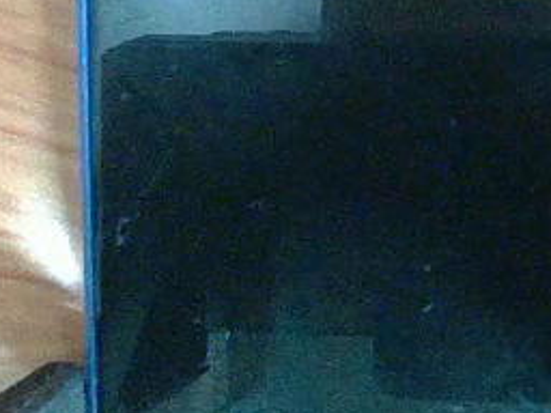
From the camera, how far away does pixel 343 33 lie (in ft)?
0.24

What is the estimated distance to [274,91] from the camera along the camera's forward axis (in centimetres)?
7.6

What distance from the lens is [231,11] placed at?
0.07 m

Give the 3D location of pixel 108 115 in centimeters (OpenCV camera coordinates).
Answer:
(-1.5, -0.8, 7.9)

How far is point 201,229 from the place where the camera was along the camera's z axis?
0.271ft

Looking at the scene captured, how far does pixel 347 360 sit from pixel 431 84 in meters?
0.03

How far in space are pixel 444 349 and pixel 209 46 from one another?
0.04 m

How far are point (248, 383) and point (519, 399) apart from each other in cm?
2.8

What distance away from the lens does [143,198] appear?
0.269 ft

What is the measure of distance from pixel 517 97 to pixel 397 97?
0.036 feet

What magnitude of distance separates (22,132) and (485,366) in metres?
0.05

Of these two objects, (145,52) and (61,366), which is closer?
(145,52)

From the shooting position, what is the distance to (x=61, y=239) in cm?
9.6

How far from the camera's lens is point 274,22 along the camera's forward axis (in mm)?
73

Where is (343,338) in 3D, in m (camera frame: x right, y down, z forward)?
(0.007, 0.013, 0.086)

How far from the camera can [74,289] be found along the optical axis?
10.0 cm

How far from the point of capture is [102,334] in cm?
8.9

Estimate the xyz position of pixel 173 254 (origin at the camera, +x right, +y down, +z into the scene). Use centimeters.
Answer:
(-0.9, 0.4, 8.4)

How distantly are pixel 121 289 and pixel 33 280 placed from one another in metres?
0.02
